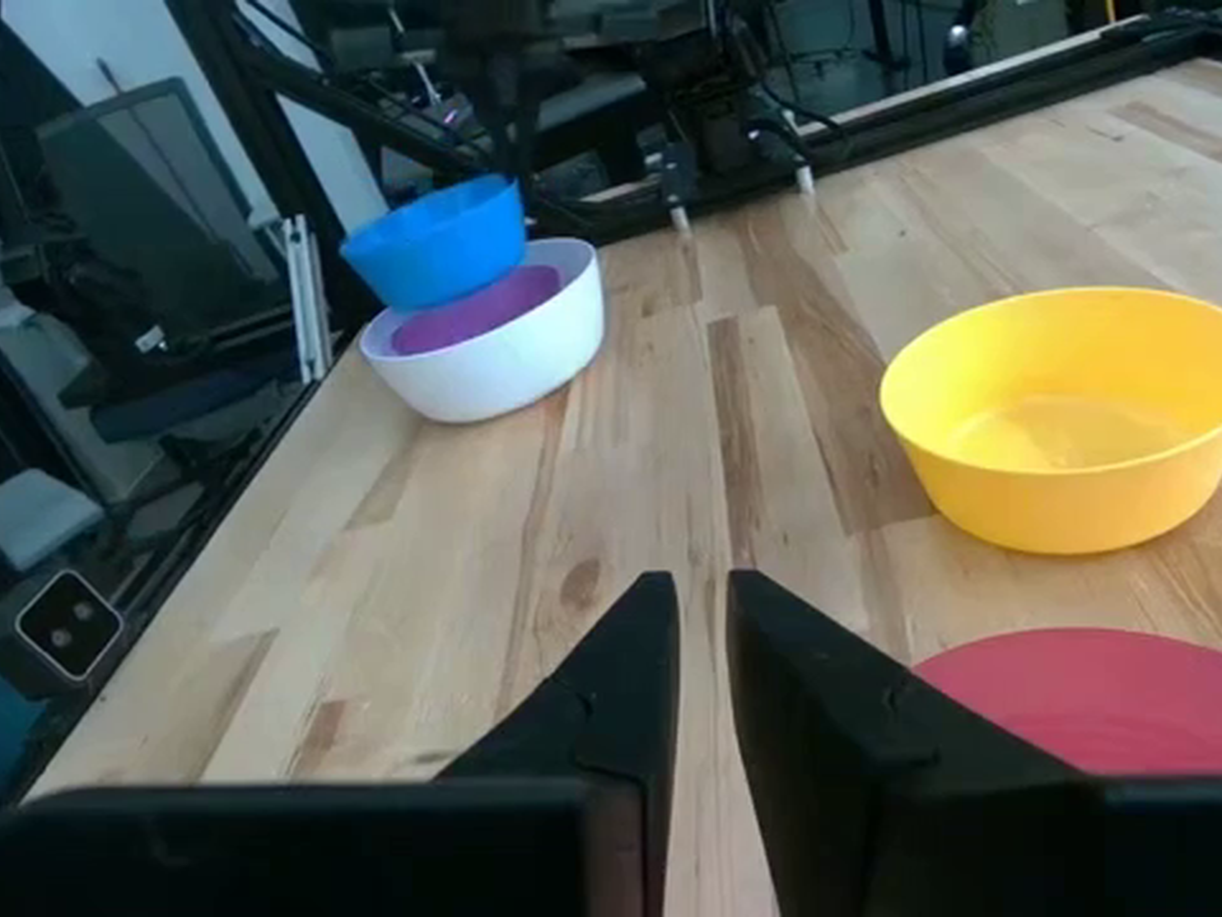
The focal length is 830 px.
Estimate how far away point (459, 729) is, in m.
0.307
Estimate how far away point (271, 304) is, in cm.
83.6
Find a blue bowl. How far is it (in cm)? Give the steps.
Pixel: (439, 250)
Edges: (364, 277), (523, 215)
Size in the image = sqrt((523 - 364)^2 + (277 - 215)^2) = 171 px
Physical size: about 10.1 cm
Depth = focal length * physical size / size in the image = 830 * 10.1 / 171 = 49.0 cm
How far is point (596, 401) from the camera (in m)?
0.489
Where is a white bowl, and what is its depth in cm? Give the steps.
Pixel: (482, 378)
Edges: (392, 387), (602, 289)
Size in the image = sqrt((602 - 392)^2 + (387 - 289)^2) = 232 px
Physical size: about 14.3 cm
Depth = focal length * physical size / size in the image = 830 * 14.3 / 232 = 51.2 cm
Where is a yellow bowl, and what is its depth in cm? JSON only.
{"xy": [1070, 396], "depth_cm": 34.0}
